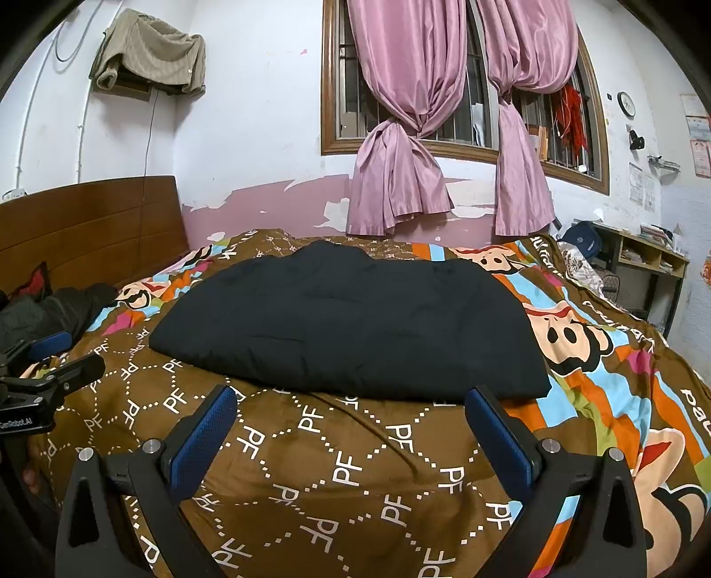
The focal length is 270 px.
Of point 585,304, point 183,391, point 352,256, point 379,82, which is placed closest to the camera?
point 183,391

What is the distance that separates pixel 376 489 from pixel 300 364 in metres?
0.145

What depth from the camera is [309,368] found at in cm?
27.2

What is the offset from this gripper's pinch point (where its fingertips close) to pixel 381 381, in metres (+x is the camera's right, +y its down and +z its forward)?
(0.028, 0.036, 0.128)

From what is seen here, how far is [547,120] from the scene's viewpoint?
2.979 ft

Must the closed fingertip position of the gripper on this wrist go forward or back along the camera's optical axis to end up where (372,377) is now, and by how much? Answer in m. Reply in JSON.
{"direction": "forward", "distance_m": 0.130}

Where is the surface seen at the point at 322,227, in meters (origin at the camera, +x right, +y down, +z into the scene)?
(-0.141, -0.377, 1.261)

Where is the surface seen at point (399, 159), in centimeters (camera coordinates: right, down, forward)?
(19.7, -61.0, 100.3)

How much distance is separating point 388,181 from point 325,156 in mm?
327

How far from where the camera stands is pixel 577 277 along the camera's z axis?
2.729 feet

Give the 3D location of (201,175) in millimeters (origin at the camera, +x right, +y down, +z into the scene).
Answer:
(-802, -696, 1164)

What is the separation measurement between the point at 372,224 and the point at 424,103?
61.4cm

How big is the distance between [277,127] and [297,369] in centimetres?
123.7

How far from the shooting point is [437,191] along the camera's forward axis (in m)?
1.083

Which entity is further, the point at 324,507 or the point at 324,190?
the point at 324,190

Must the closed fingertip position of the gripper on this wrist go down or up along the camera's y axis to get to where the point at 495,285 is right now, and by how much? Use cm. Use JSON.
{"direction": "up", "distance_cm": 6.7}

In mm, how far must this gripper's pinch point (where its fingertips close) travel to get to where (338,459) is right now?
136

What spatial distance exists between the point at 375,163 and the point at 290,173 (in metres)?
0.411

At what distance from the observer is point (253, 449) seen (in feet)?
0.729

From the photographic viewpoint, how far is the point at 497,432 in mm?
77

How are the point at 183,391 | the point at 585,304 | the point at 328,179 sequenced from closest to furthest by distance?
the point at 183,391 < the point at 585,304 < the point at 328,179

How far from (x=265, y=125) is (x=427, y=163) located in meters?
0.786

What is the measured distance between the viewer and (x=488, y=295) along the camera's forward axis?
33.1 centimetres

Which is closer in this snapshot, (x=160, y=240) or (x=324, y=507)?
(x=324, y=507)

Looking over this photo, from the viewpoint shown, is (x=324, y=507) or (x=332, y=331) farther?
(x=332, y=331)

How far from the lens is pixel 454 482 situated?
19.4cm

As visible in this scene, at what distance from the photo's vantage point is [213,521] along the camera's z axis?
14.8cm
